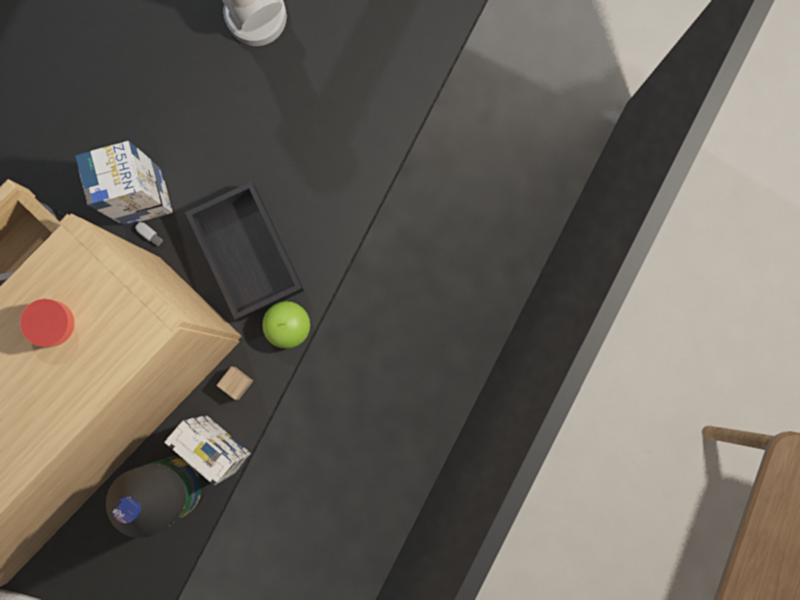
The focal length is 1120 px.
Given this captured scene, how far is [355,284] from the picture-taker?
2343 mm

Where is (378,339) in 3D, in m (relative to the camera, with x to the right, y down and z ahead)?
(-0.045, 0.082, 2.335)

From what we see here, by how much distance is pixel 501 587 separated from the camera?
7.546 feet

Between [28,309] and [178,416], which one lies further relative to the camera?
[178,416]

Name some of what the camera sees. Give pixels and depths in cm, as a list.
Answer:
- cube (235, 383): 164.5 cm
- cylinder (47, 322): 120.4 cm

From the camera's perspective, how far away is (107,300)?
1.231m

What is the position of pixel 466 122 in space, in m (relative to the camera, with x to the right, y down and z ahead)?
(0.140, -0.374, 2.366)

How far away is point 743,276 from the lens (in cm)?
234.4

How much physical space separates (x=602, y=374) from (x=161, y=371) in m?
1.216

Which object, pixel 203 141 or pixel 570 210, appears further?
pixel 570 210

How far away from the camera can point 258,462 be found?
2318 millimetres

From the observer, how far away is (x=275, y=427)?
232.3 centimetres

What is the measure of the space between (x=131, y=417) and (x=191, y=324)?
0.208m

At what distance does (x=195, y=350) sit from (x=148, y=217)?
342 mm

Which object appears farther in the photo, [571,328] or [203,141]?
[203,141]

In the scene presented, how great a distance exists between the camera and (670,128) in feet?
4.670

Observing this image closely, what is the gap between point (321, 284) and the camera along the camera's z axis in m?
1.690

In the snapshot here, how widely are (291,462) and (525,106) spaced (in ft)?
2.924
